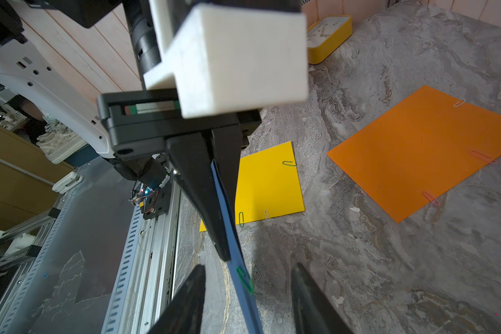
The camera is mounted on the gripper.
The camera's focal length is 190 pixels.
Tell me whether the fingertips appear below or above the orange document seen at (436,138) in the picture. In the picture, the fingertips are below the orange document seen at (436,138).
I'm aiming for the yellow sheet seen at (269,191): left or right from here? I'd say right.
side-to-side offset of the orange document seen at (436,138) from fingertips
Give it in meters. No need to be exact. 0.29 meters to the right to line up with the orange document seen at (436,138).
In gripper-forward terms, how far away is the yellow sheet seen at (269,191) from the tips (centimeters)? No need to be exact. 25 centimeters more.
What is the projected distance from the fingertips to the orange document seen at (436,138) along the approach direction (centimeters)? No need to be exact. Close to 22 centimeters.
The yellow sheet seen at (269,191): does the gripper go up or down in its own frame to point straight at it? To aim directly at the yellow sheet seen at (269,191), the end effector must shift, in its own frame, down.
